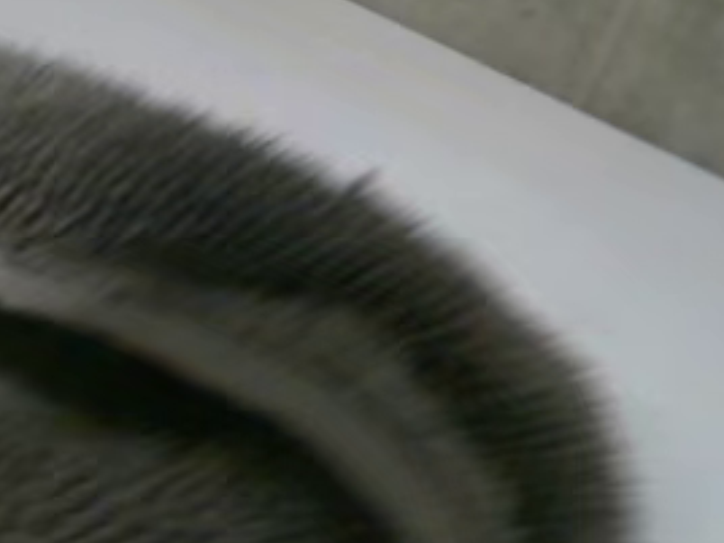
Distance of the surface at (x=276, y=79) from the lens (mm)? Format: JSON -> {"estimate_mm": 514}
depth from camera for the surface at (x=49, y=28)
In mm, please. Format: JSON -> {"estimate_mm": 483}
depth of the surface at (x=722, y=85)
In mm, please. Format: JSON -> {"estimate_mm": 582}
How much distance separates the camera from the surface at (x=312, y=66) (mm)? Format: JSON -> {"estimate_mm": 548}
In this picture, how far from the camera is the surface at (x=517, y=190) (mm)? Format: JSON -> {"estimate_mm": 477}
